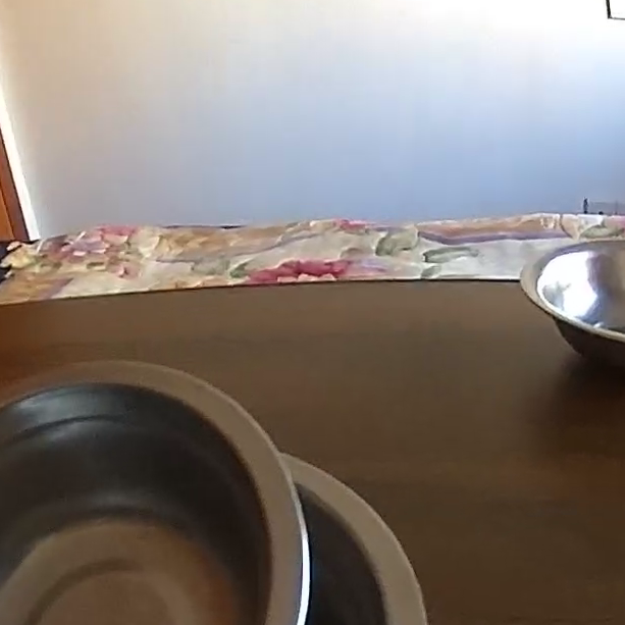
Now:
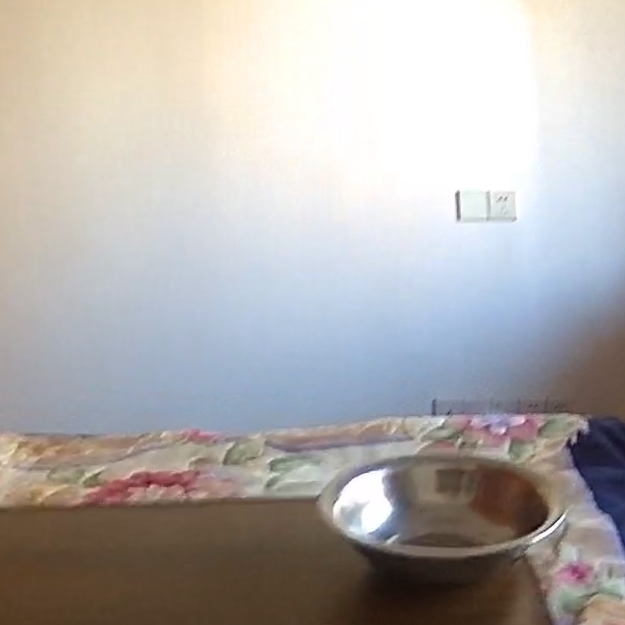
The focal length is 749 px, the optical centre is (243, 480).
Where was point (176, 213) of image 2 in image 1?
[313, 4]
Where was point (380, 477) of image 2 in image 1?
[583, 260]
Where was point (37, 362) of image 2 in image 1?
[173, 157]
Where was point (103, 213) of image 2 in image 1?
[235, 6]
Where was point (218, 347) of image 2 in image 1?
[362, 138]
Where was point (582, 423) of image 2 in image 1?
out of view
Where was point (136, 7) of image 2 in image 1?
out of view
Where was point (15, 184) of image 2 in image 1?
out of view
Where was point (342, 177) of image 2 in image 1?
out of view
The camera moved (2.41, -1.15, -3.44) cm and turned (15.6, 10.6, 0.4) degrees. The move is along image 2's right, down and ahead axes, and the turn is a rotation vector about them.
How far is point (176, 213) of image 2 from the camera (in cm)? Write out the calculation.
Same point in image 1: (313, 4)
Lens distortion: too large to triangulate
Depth by eye ≈ 198.4 cm
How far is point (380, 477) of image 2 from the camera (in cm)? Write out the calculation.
Same point in image 1: (583, 260)
Lens distortion: too large to triangulate
Depth by eye ≈ 40.4 cm
